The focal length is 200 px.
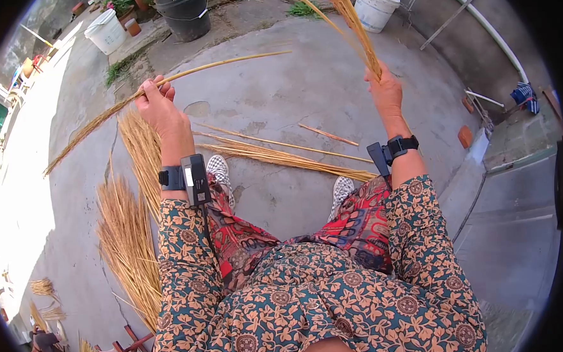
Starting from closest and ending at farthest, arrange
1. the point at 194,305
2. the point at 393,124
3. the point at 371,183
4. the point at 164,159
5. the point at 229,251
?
the point at 194,305 → the point at 164,159 → the point at 393,124 → the point at 229,251 → the point at 371,183

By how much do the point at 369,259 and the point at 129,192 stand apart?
0.98m

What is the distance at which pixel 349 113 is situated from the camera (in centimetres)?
90.1

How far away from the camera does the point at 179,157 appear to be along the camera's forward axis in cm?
25.9

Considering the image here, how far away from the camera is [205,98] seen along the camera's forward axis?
85.8cm

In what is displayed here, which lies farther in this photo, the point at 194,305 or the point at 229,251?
the point at 229,251

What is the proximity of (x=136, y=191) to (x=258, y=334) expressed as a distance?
86.7 cm

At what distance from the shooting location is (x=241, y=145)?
31.85 inches

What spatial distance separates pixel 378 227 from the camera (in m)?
0.36

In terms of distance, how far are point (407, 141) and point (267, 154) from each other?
1.869 ft

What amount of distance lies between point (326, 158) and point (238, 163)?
375mm

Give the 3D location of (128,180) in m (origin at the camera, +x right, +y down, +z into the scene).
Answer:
(-0.743, 0.010, 0.744)

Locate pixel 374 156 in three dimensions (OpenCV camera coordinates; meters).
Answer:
(0.187, -0.041, 0.363)

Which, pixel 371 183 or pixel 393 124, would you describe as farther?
pixel 371 183

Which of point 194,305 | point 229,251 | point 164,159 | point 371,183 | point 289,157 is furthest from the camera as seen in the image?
point 289,157

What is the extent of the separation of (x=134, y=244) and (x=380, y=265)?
0.88 m

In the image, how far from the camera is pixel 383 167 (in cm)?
35.4

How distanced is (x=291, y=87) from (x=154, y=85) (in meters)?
0.76

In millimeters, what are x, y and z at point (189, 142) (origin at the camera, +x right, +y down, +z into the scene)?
(-142, -54, 280)

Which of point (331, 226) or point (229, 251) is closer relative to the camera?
point (229, 251)

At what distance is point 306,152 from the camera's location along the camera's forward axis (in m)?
0.82

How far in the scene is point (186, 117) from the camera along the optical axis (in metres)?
0.28

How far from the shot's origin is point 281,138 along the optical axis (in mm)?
838
